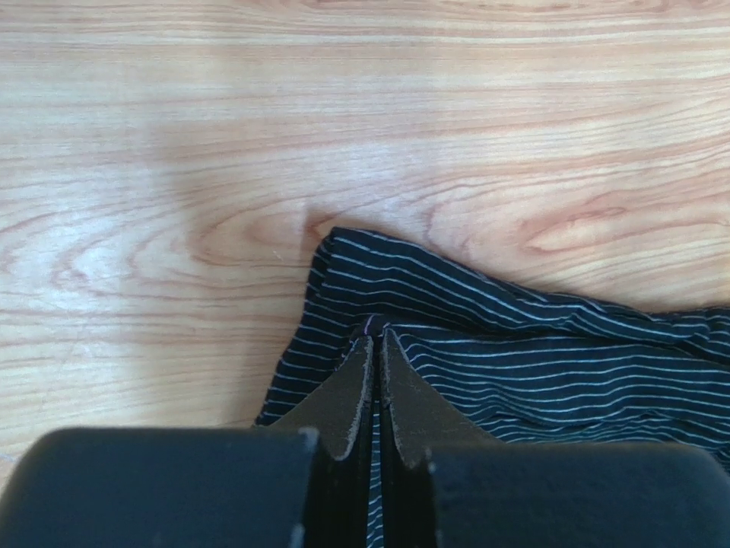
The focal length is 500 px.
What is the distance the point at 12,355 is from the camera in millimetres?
147

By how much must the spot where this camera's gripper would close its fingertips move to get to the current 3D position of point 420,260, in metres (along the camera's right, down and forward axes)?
(0.015, -0.025, 0.022)

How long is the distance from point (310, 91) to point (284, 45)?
0.57 inches

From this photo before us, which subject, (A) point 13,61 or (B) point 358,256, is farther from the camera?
(B) point 358,256

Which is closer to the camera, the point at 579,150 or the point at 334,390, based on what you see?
the point at 334,390

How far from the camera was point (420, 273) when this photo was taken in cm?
17.3

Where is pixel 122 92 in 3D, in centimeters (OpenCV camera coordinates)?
(-6.6, -4.9, 13.5)

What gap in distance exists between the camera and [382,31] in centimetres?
15.0

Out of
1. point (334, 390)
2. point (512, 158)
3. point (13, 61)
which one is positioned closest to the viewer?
point (334, 390)

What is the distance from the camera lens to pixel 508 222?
184 millimetres

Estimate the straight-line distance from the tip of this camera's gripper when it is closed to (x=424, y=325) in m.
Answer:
0.034

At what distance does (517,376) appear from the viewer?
192 millimetres

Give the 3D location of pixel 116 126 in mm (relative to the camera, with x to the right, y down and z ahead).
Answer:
(-68, -40, 137)

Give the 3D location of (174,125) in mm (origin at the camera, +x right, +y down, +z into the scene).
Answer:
(-54, -42, 142)

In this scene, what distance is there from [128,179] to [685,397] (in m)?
0.239

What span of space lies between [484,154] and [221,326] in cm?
10.7

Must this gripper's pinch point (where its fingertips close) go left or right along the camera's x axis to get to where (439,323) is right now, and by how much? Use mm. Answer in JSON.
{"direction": "right", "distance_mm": 24}

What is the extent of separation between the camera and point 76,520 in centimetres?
3.1

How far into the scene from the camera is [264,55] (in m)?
0.143

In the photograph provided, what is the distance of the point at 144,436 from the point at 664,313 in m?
0.241

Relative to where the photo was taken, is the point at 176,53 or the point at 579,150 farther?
the point at 579,150

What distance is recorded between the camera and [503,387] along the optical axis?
0.632 feet

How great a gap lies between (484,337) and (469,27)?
0.355 feet

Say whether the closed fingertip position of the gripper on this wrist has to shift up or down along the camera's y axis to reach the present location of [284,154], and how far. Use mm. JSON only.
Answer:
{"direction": "up", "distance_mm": 57}

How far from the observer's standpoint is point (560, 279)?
200 mm

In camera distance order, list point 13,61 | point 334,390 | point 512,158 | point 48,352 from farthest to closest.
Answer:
point 512,158 > point 48,352 > point 13,61 > point 334,390

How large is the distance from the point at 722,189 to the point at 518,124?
0.367 ft
